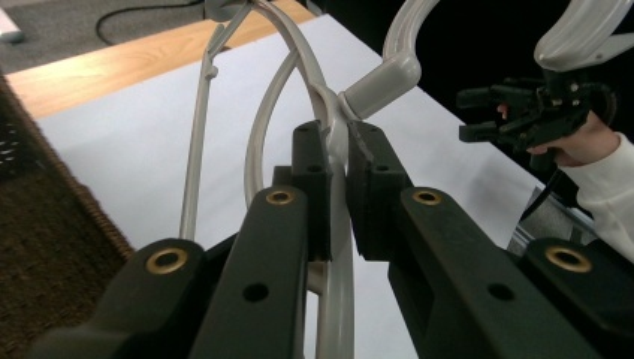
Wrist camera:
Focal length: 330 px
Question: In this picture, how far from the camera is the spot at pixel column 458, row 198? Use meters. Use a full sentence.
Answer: The distance between the lens and the spot at pixel column 458, row 198 is 0.476 m.

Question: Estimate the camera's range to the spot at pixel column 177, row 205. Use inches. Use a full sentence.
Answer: The spot at pixel column 177, row 205 is at a depth of 13.4 in.

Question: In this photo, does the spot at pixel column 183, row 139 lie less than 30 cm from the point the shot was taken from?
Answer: No.

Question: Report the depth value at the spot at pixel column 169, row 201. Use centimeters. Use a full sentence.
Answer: Relative to the camera, the spot at pixel column 169, row 201 sits at a depth of 34.1 cm.

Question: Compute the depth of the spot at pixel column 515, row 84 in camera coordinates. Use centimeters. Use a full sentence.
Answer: Looking through the camera, the spot at pixel column 515, row 84 is about 42.0 cm away.

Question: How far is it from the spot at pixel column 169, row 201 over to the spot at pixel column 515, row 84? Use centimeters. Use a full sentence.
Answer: A string stretched from the spot at pixel column 169, row 201 to the spot at pixel column 515, row 84 would measure 44.6 cm.

